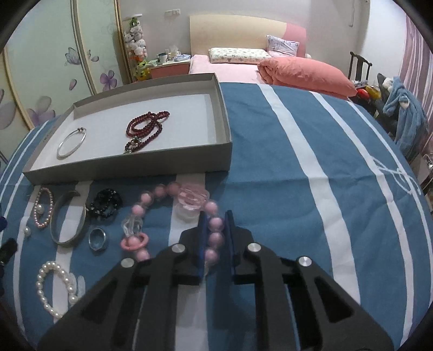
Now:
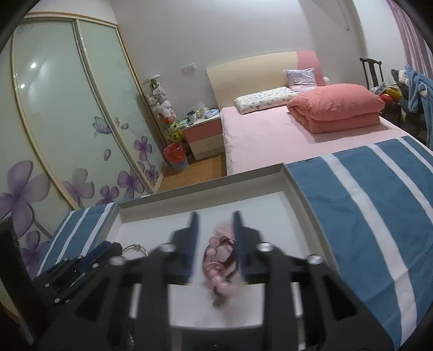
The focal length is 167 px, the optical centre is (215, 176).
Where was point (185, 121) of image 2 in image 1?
[155, 60]
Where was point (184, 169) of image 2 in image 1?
hidden
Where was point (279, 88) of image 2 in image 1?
[256, 49]
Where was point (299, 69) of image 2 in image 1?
[283, 39]
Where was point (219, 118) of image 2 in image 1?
[189, 63]
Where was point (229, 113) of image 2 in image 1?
[200, 60]
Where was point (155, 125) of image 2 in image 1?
[125, 63]
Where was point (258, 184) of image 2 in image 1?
[189, 86]
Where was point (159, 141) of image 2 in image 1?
[125, 78]
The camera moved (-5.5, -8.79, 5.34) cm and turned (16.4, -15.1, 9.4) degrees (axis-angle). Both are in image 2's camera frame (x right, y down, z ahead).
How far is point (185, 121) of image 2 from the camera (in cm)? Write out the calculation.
Same point in image 1: (155, 60)
Lens distortion: too large to triangulate
Depth by eye: about 187.4 cm
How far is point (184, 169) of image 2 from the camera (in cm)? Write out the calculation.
Same point in image 1: hidden, so can't triangulate
Depth by eye: about 197.3 cm
